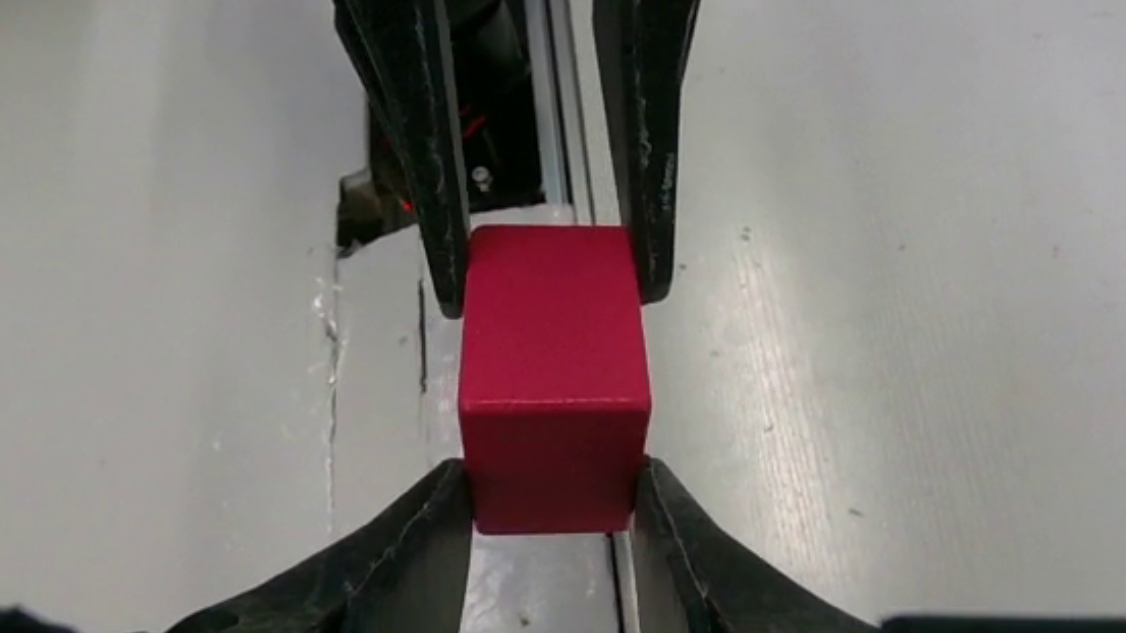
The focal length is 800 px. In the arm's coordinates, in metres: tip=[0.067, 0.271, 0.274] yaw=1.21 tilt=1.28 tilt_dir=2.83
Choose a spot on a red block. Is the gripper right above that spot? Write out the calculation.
Red block: at (548, 349)
Going straight down, the gripper lands at: (550, 475)
Gap right in the image ~ 0.004 m
Gap up in the image ~ 0.015 m
Image right, in the arm's axes = (cos(yaw), sin(yaw)) = (cos(1.21), sin(1.21)) = (0.353, 0.936)
Image up, in the arm's axes = (-sin(yaw), cos(yaw)) = (-0.936, 0.353)
Move = gap right * image right + gap up * image up = 0.004 * (0.353, 0.936) + 0.015 * (-0.936, 0.353) = (-0.013, 0.009) m
Goal = tip + move = (0.067, 0.271) + (-0.013, 0.009) = (0.054, 0.280) m
Distance to move = sqrt((-0.013)**2 + 0.009**2) = 0.016 m
Lined up (within 0.02 m)? 0.016 < 0.02, so yes
